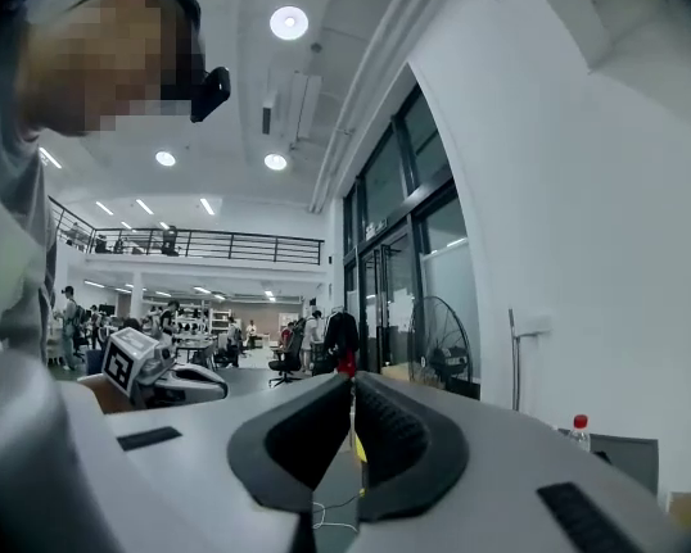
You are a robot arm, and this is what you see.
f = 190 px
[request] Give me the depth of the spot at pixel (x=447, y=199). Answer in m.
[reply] roughly 1.79 m
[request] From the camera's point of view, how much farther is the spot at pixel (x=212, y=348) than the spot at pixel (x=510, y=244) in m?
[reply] roughly 2.87 m
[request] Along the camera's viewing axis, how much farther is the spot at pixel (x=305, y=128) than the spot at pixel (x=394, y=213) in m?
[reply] roughly 1.05 m
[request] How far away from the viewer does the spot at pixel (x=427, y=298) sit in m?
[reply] roughly 2.00 m
